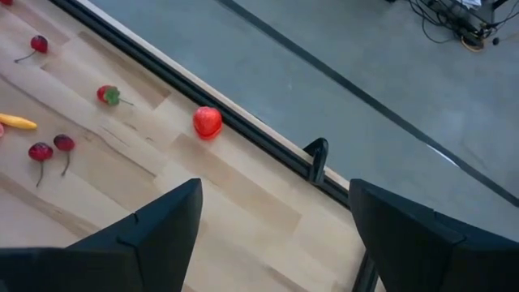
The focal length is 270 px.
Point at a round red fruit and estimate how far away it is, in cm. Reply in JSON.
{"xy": [206, 122], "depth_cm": 37.9}
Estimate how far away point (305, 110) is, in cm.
153.8
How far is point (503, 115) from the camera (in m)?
2.09
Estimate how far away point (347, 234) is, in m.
0.41
